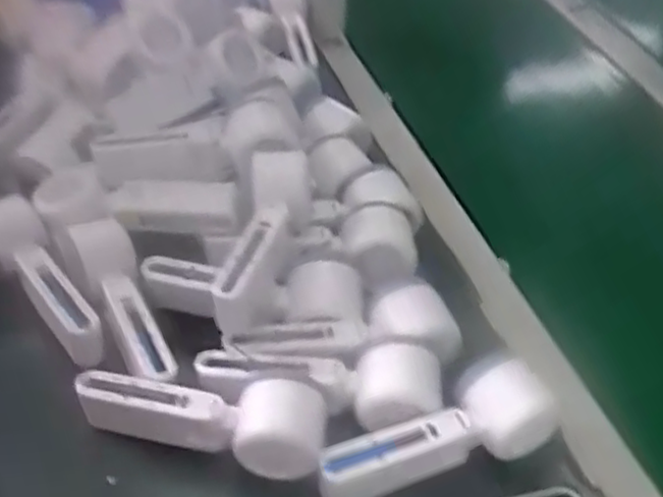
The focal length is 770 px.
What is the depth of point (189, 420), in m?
0.491
